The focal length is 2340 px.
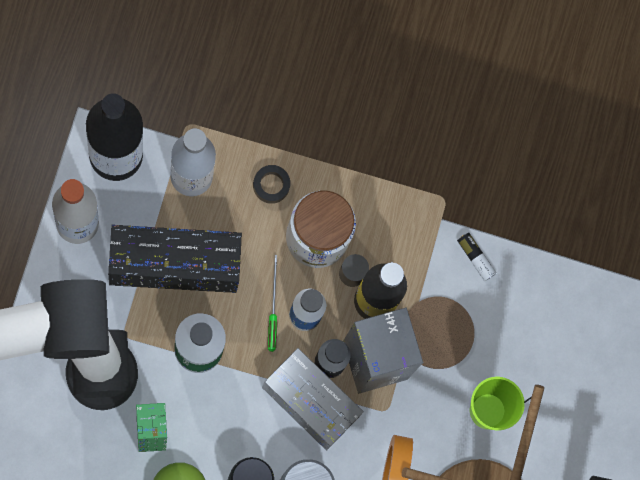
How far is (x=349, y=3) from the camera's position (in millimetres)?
4063

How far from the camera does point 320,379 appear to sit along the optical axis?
3.196 meters

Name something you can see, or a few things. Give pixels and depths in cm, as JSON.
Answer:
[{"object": "cup", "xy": [496, 404], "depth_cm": 312.6}, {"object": "screwdriver", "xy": [273, 317], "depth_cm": 326.6}]

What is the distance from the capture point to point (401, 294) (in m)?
3.143

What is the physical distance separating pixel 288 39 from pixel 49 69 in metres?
0.413

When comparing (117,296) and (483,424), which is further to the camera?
(117,296)

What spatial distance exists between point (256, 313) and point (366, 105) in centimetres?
84.3

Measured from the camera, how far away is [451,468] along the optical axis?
324.7 centimetres

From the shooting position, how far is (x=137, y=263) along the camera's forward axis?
125.16 inches

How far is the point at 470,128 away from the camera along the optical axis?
4039 mm

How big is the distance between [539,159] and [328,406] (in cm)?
99.3

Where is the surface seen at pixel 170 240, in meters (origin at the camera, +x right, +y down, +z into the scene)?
(-0.203, 0.001, 3.188)

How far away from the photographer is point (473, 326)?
3.292 m

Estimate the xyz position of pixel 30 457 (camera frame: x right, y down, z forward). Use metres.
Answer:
(-0.398, 0.299, 3.220)

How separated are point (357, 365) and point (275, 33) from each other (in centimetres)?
101.5

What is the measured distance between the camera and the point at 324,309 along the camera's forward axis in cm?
318.2
